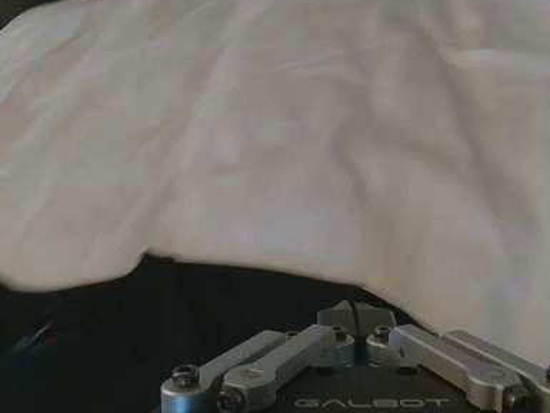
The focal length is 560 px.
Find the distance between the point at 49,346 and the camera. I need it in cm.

42.0 cm

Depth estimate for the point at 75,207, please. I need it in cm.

57.1 cm

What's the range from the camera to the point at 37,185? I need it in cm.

64.3 cm

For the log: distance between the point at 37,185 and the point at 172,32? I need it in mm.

353 mm

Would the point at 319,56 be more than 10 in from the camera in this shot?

Yep

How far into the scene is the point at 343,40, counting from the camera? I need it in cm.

60.7 cm

